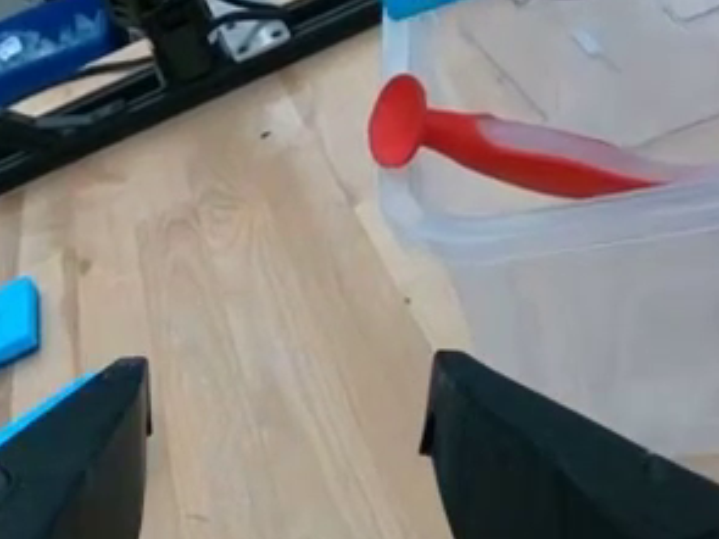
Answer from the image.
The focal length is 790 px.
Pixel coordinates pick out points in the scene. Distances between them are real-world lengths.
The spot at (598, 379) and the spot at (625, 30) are 189 millimetres apart.
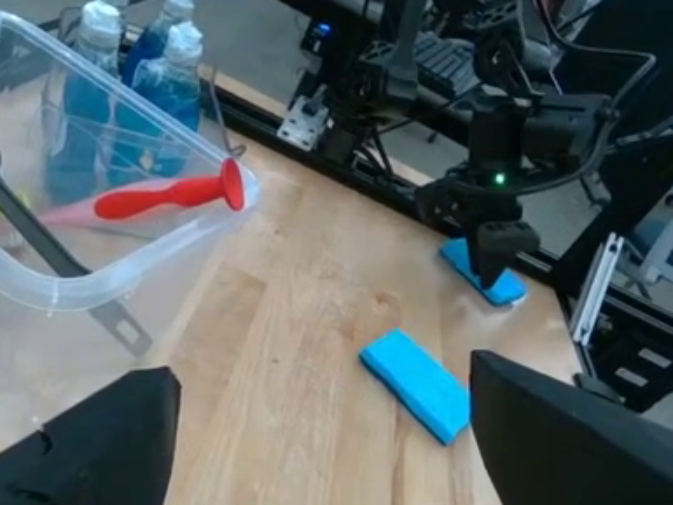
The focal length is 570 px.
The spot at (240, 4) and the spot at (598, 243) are 3671 millimetres apart.
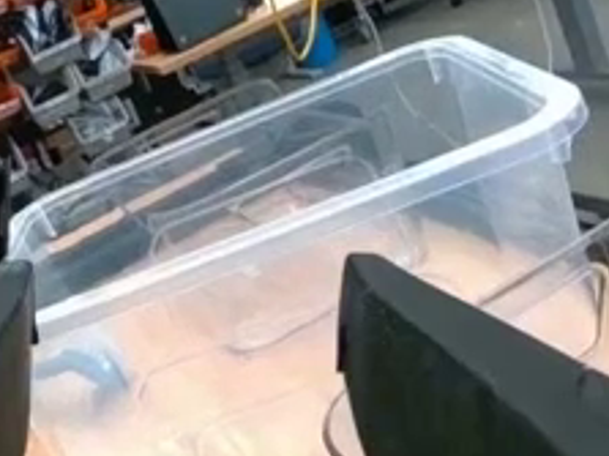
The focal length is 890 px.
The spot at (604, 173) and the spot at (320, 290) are 2458 millimetres apart.
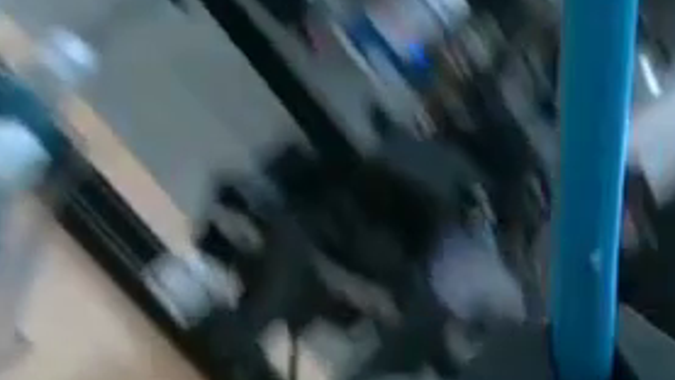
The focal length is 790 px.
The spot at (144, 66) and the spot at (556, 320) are 3319 millimetres apart.
